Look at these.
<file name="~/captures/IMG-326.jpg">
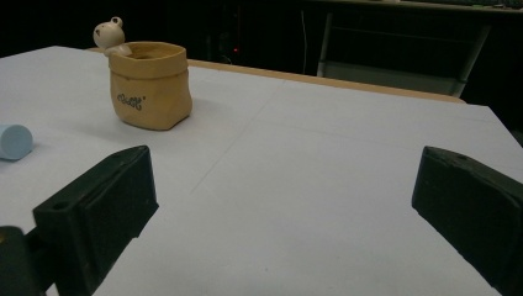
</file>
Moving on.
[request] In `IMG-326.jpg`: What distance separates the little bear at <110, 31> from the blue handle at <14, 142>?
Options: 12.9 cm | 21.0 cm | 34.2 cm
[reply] 12.9 cm
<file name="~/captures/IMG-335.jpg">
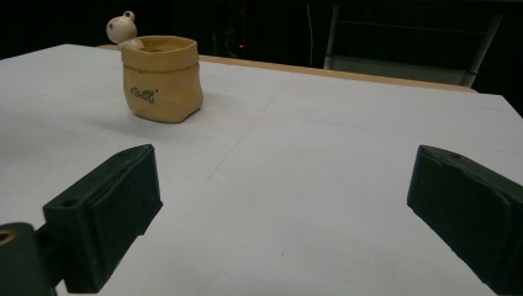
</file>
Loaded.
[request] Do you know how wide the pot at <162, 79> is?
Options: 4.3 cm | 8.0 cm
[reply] 8.0 cm
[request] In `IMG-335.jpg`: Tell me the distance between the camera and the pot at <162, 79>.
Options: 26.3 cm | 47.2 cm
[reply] 26.3 cm
